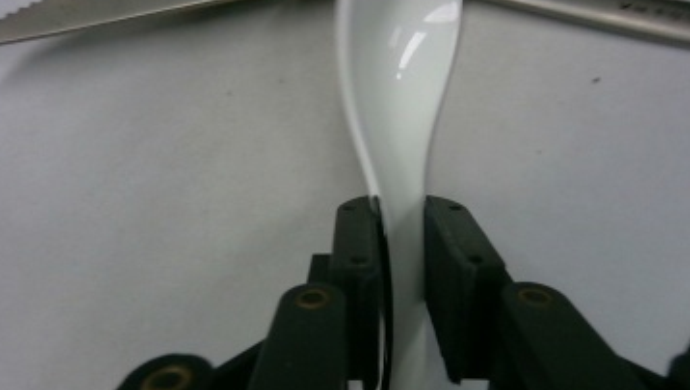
1. Tell me the distance from the viewpoint to the spot at pixel 118,151.
Depth: 114 mm.
2. Determine whether the white ceramic spoon at 399,87 is located at a distance greater than 63 mm from the camera. (yes/no)
Yes.
3. Quick one: depth of the spot at pixel 265,228?
Approximately 112 mm.
4. Find the distance between the white ceramic spoon at 399,87 and the spot at pixel 525,118.
Roughly 37 mm.
